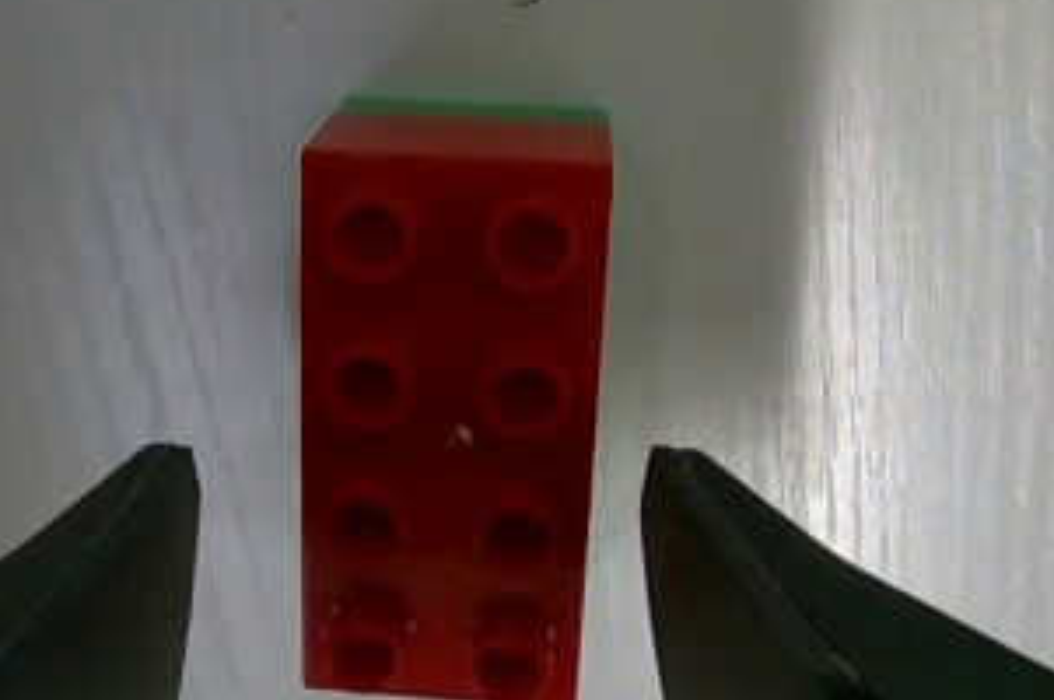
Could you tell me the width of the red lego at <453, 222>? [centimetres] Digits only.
3.1
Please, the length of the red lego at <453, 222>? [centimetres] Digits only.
6.6
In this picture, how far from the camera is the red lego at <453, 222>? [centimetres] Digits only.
13.9
